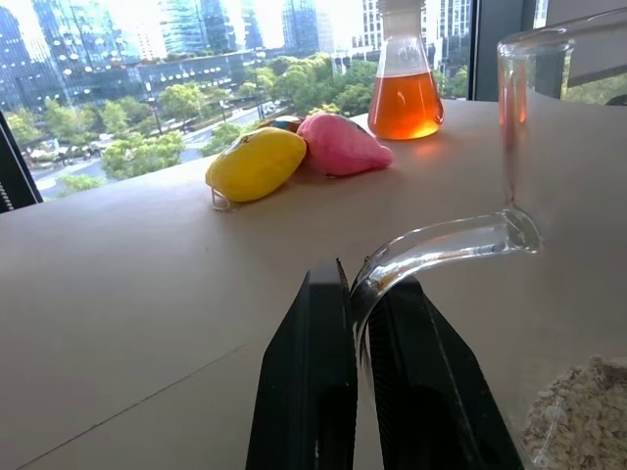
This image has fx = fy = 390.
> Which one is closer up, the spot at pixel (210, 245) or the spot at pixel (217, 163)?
The spot at pixel (210, 245), I think.
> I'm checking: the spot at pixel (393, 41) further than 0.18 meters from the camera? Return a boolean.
true
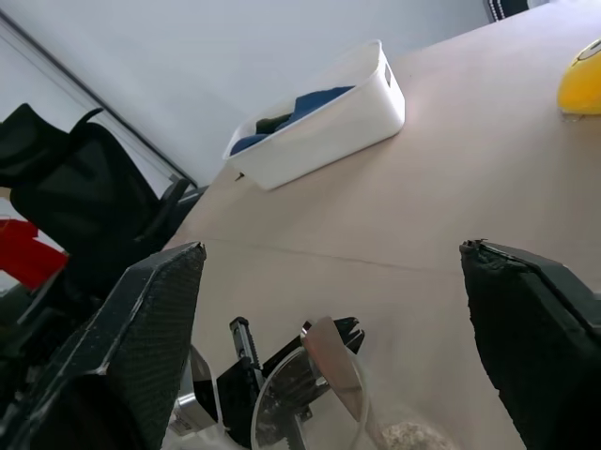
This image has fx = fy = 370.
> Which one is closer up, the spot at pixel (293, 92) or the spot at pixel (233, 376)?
The spot at pixel (233, 376), I think.
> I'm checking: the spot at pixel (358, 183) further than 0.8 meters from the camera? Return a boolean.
false
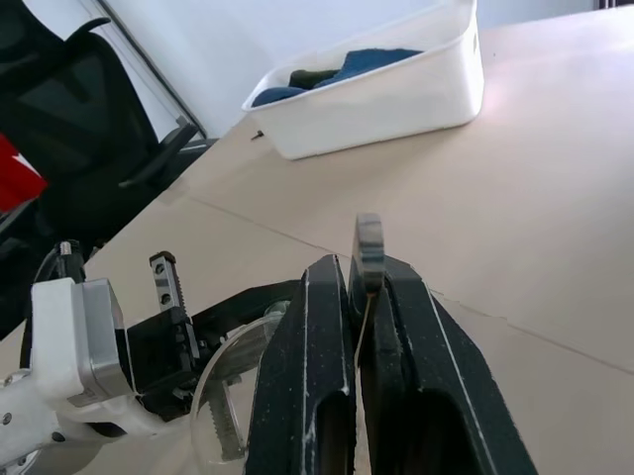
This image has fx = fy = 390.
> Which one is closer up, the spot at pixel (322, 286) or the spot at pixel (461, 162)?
The spot at pixel (322, 286), I think.
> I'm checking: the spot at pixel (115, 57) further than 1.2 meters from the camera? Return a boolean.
false
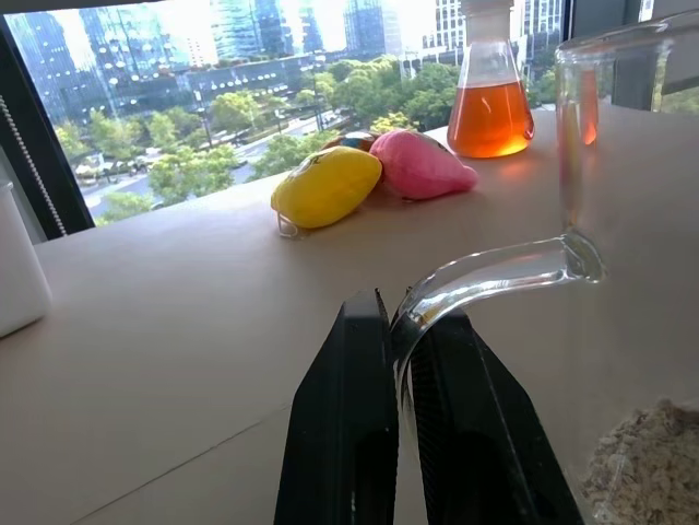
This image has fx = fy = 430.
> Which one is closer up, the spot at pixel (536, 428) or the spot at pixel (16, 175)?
The spot at pixel (536, 428), I think.
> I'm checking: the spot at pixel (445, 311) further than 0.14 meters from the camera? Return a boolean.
false
